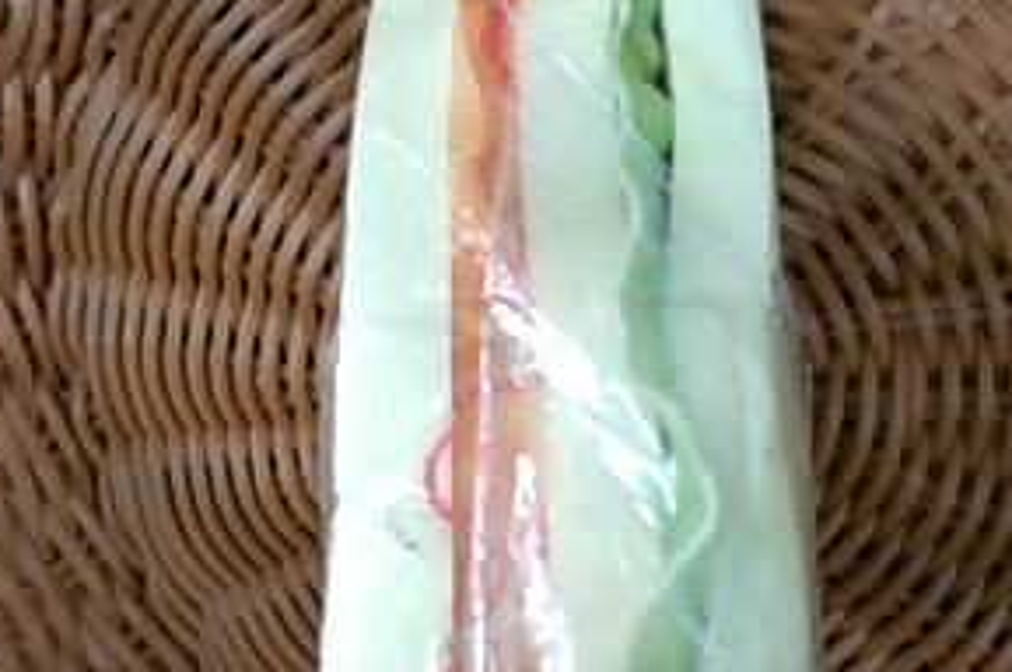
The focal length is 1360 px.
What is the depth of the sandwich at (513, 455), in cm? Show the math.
Physical size ≈ 4.9 cm
Edge pixels: (332, 446), (807, 472)
Size in the image = sqrt((807 - 332)^2 + (472 - 446)^2) = 476 px
Distance = focal length * physical size / size in the image = 1360 * 4.9 / 476 = 14.0 cm
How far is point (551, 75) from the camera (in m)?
0.145
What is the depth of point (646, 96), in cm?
14.8
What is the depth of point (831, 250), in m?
0.210
